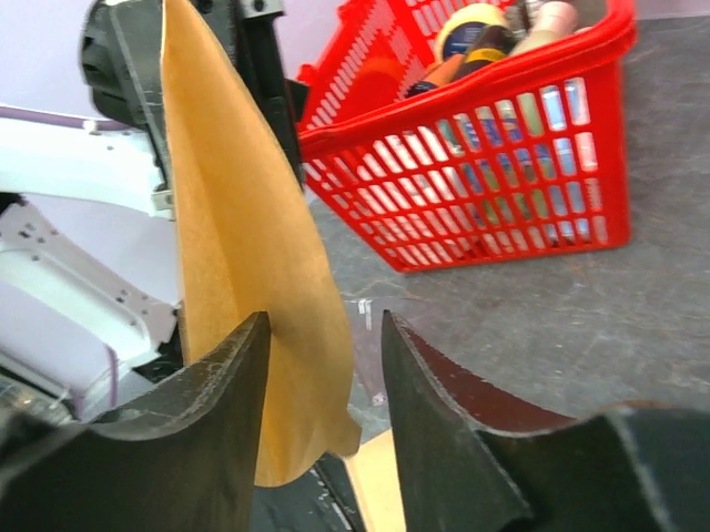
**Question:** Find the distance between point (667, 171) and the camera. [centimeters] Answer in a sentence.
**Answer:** Point (667, 171) is at a depth of 50.3 cm.

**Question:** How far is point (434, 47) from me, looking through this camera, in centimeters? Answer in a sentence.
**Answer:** Point (434, 47) is at a depth of 74.6 cm.

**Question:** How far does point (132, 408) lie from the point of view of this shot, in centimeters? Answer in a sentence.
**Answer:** The estimated depth of point (132, 408) from the camera is 7.6 cm.

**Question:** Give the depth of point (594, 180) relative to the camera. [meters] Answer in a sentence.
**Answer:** Point (594, 180) has a depth from the camera of 0.407 m.

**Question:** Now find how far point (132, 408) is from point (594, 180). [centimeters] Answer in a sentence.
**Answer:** Point (594, 180) and point (132, 408) are 41.7 cm apart.

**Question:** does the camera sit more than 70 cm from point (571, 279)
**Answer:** No.

